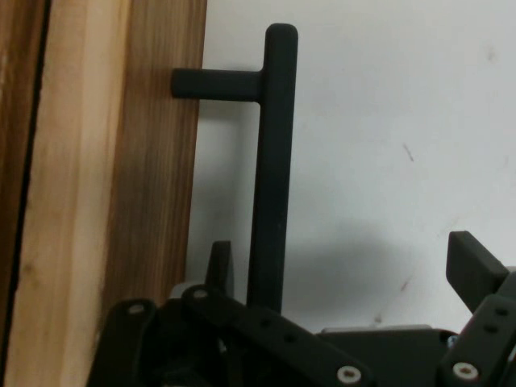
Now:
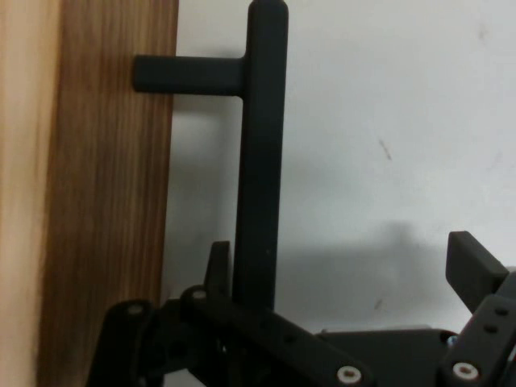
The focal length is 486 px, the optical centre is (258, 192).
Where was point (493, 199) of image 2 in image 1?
[500, 200]
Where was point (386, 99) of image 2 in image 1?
[405, 111]
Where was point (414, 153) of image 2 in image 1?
[430, 159]
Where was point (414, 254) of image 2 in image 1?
[428, 248]
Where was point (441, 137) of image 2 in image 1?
[453, 145]
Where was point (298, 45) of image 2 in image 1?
[328, 63]
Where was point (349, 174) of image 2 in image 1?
[371, 176]
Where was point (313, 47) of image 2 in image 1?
[340, 65]
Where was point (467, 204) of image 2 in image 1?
[476, 204]
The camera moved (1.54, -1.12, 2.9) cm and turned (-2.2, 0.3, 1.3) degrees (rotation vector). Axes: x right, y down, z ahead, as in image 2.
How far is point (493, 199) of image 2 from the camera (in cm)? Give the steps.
Same point in image 1: (500, 200)
Lens distortion: small
Corrected for the turn = (500, 200) rotated by (2.2, -0.3, -1.3) degrees = (497, 176)
Shift in y = 176 - 199 = -23 px
Pixels from centre = 176 - 192 = -16 px
Depth = (focal length × move down - pixels from centre × move ahead) / shift = (486 × (-1.12) - (-16) × 2.9) / (-23) = (-544.32 - (-46.4)) / (-23) = -497.92 / (-23) = 21.6 cm
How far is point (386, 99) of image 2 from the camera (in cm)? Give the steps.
Same point in image 1: (405, 111)
Lens distortion: small
Corrected for the turn = (405, 111) rotated by (2.2, -0.3, -1.3) degrees = (401, 89)
Shift in x = 401 - 386 = 15 px
Pixels from centre = 401 - 258 = 143 px
Depth = (focal length × move right - pixels from centre × move ahead) / shift = (486 × 1.54 - 143 × 2.9) / 15 = (748.44 - 414.7) / 15 = 333.74 / 15 = 22.2 cm
